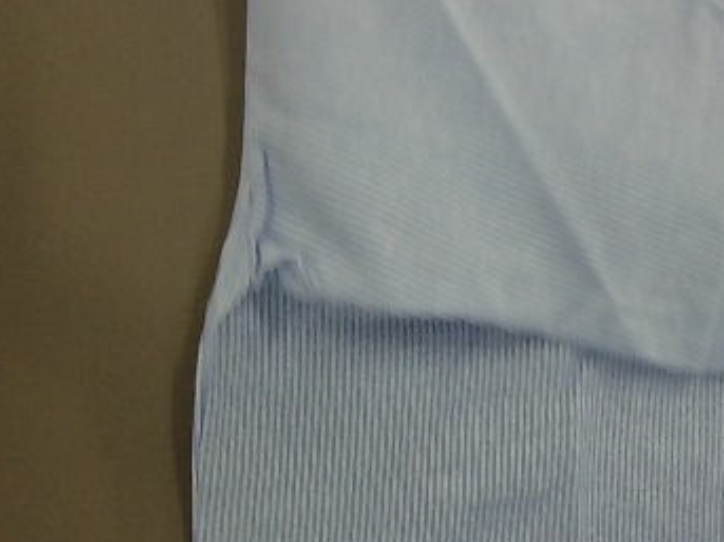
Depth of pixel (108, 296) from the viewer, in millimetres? Pixel (108, 296) sits about 322 millimetres away.
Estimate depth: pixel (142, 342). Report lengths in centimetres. It's 32 centimetres away.
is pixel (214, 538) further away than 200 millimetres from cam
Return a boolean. true
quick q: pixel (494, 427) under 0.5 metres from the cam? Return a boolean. true
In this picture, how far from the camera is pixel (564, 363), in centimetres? 34 centimetres or so.
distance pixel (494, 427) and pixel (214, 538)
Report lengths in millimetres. I'd say 100 millimetres.
